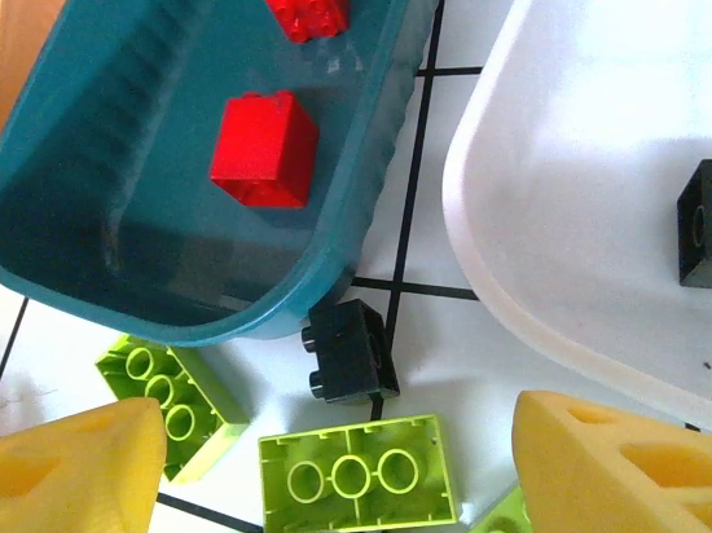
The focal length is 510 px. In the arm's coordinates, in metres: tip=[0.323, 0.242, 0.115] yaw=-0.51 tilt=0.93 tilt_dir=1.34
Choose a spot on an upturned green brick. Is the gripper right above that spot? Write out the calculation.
Upturned green brick: at (357, 475)
Going straight down, the gripper lands at: (424, 437)
Gap right in the picture ~ -0.024 m
Gap up in the picture ~ -0.011 m
Picture right, in the arm's axes = (cos(yaw), sin(yaw)) = (cos(-0.51), sin(-0.51)) = (0.873, -0.488)
Picture up, in the arm's axes = (-sin(yaw), cos(yaw)) = (0.488, 0.873)
Move = gap right * picture right + gap up * picture up = -0.024 * (0.873, -0.488) + (-0.011) * (0.488, 0.873) = (-0.026, 0.002) m
New position = tip + move = (0.323, 0.242) + (-0.026, 0.002) = (0.297, 0.244) m
Length of the move = sqrt((-0.026)**2 + 0.002**2) = 0.026 m
Lined up (within 0.02 m)? 0.026 >= 0.02, so no
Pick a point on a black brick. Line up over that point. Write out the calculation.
Black brick: at (351, 349)
Going straight down, the gripper lands at: (424, 437)
Gap right in the picture ~ -0.019 m
Gap up in the picture ~ 0.027 m
Picture right, in the arm's axes = (cos(yaw), sin(yaw)) = (cos(-0.51), sin(-0.51)) = (0.873, -0.488)
Picture up, in the arm's axes = (-sin(yaw), cos(yaw)) = (0.488, 0.873)
Move = gap right * picture right + gap up * picture up = -0.019 * (0.873, -0.488) + 0.027 * (0.488, 0.873) = (-0.003, 0.033) m
New position = tip + move = (0.323, 0.242) + (-0.003, 0.033) = (0.320, 0.275) m
Length of the move = sqrt((-0.003)**2 + 0.033**2) = 0.033 m
Lined up before moving (within 0.02 m)? 0.033 >= 0.02, so no
